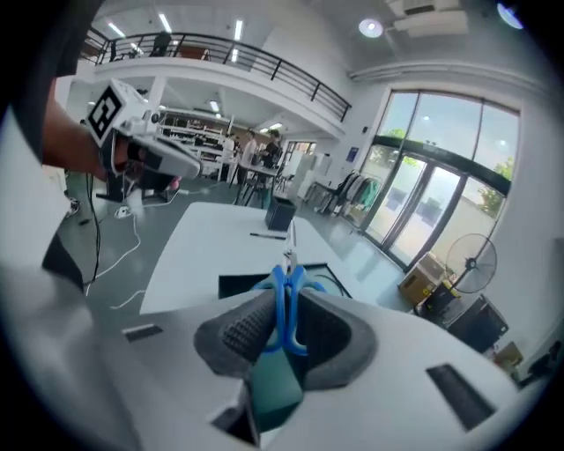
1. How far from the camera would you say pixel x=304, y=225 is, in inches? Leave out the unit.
27.3
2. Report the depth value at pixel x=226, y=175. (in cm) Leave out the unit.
419.7
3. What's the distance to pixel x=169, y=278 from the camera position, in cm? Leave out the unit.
22.0
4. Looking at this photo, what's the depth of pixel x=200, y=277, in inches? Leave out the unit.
10.1
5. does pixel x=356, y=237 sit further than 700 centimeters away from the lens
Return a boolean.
False
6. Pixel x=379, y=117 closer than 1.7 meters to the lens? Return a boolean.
False
